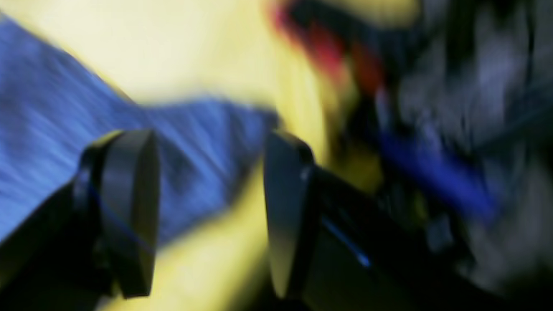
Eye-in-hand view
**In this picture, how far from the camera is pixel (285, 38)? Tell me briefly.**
In camera coordinates, pixel (285, 38) has a depth of 241 mm.

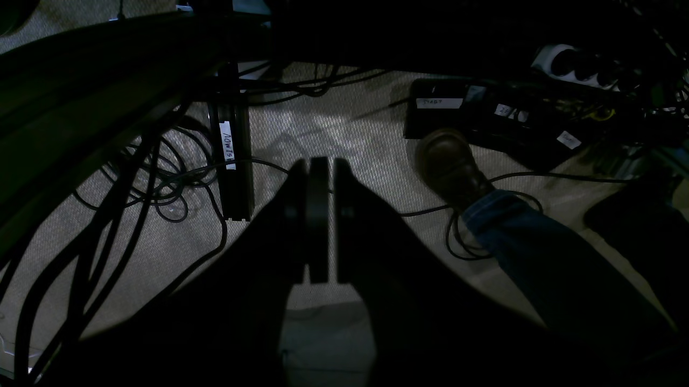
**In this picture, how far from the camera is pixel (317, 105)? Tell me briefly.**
In camera coordinates, pixel (317, 105) has a depth of 547 mm.

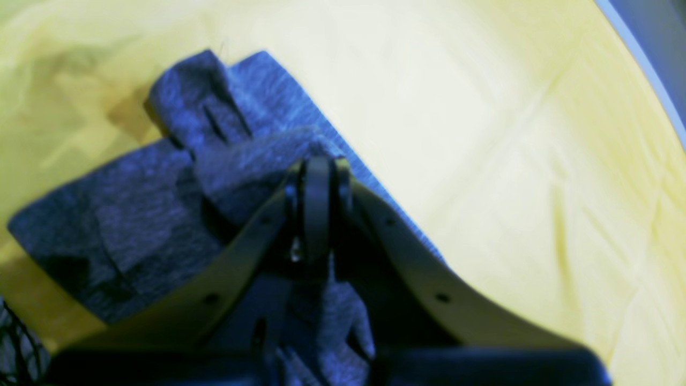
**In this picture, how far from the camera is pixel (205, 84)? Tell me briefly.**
In camera coordinates, pixel (205, 84) has a depth of 159 mm.

